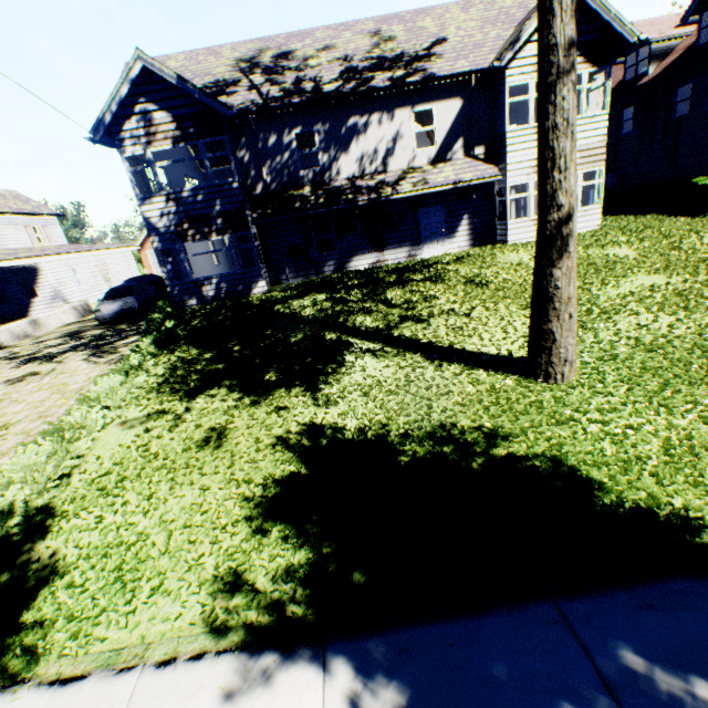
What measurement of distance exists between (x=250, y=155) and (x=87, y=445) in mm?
12899

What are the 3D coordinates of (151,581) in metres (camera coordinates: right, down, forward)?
(-2.46, 2.75, 4.29)

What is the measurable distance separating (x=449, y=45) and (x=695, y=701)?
20417mm

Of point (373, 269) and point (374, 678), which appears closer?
point (374, 678)

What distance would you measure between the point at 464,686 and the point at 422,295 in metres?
9.79

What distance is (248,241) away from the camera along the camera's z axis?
1514 centimetres

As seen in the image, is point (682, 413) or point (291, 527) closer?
point (291, 527)

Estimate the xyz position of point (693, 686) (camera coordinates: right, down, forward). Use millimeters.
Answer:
(2539, 2489, 2650)

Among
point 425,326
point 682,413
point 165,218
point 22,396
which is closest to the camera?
point 682,413

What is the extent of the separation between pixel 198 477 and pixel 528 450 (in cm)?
511

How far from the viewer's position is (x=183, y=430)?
689 centimetres

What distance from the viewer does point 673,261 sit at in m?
10.6

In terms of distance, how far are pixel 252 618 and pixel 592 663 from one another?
10.3ft

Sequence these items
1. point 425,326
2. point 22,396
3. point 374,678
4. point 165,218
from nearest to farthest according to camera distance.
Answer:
point 374,678, point 425,326, point 22,396, point 165,218

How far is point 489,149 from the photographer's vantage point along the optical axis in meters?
15.4

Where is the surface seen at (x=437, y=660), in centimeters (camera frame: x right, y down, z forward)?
(72, 266, 307)

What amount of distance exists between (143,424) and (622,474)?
8312mm

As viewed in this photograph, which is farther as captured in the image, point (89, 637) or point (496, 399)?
point (496, 399)

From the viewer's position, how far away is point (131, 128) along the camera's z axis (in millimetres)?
13336

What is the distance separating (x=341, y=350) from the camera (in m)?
8.77

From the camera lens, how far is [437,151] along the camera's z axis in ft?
50.0

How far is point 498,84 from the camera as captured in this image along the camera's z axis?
46.2ft

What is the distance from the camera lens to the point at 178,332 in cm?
1150
